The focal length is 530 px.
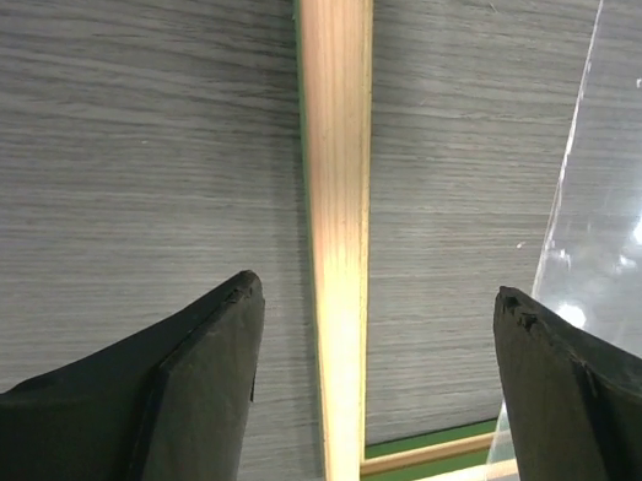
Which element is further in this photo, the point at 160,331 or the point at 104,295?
the point at 104,295

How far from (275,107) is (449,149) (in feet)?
0.197

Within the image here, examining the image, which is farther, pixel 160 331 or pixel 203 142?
pixel 203 142

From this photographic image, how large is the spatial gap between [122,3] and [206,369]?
95 mm

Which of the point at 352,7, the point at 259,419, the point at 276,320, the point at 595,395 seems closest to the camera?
the point at 595,395

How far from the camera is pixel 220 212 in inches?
6.94

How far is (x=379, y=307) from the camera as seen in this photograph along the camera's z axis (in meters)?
0.213

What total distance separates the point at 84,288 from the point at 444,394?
165 millimetres

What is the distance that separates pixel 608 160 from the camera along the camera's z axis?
0.188 metres

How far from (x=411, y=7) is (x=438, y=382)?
0.170m

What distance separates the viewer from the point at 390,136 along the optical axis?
0.558ft

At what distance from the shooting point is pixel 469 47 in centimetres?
15.6

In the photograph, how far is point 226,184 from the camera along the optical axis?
0.560ft

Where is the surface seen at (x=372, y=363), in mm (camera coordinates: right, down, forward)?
(23, 54, 232)

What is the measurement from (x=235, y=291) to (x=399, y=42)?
0.085 metres

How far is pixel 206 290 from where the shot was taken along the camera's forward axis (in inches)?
7.62

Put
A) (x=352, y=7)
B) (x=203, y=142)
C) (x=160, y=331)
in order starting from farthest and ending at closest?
(x=203, y=142)
(x=352, y=7)
(x=160, y=331)

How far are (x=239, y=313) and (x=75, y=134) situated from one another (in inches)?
2.93

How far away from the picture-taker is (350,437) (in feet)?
0.750

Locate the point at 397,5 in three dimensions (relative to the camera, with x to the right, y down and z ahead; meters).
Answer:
(0.022, -0.066, 0.146)

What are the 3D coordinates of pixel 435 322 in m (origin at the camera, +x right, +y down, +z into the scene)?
(0.049, 0.035, 0.223)

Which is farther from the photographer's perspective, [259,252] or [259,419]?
[259,419]

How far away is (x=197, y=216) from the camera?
0.176m
